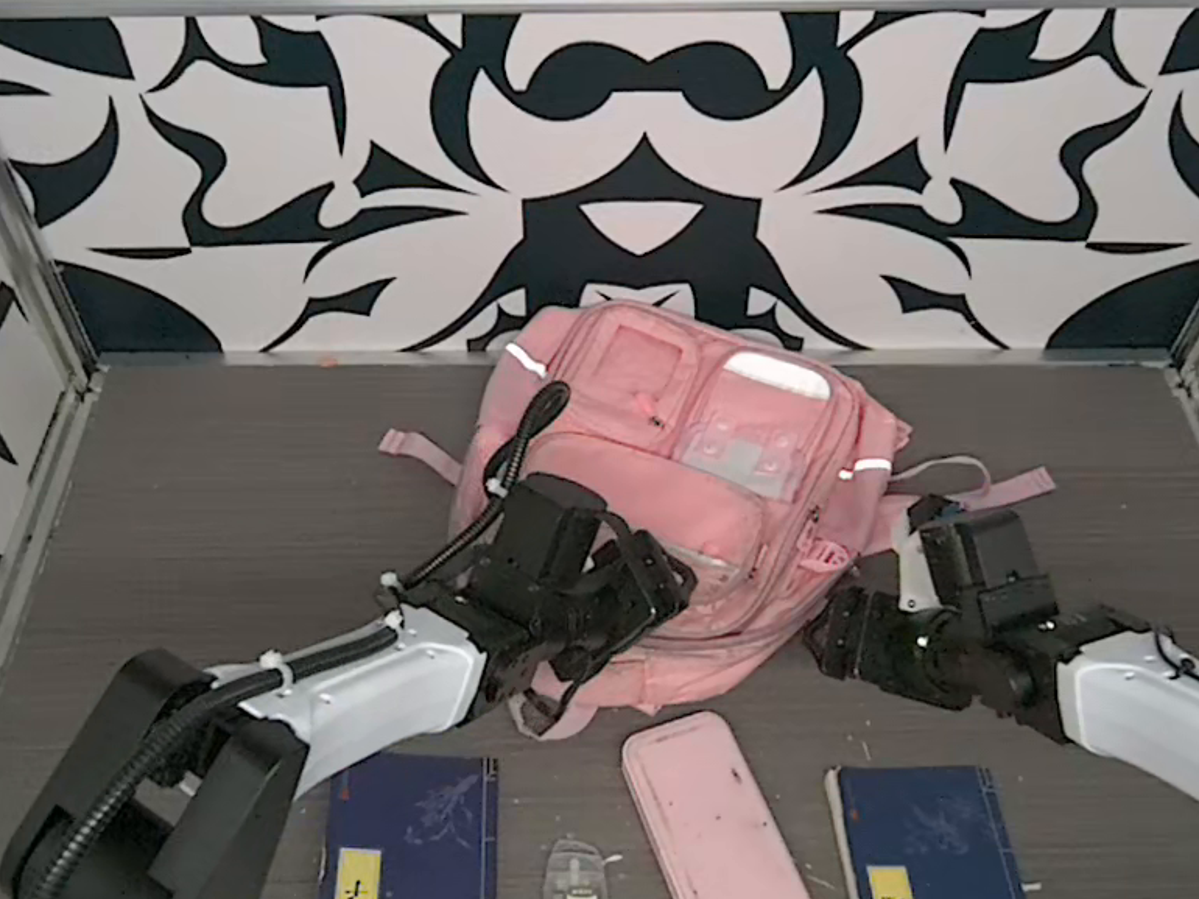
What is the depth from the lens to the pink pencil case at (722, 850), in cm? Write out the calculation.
Real span ≈ 9.7 cm
Opposite edges: (664, 879), (780, 822)
Span in the image = sqrt((780 - 664)^2 + (879 - 822)^2) = 129 px
Focal length ≈ 1180 px
Depth = focal length * real span / span in the image = 1180 * 9.7 / 129 = 88.7 cm
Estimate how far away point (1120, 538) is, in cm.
111.3
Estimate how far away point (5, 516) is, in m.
1.17
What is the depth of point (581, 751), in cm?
95.3
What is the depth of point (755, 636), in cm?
97.1
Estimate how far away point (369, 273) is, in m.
1.20
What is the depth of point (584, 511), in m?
0.74
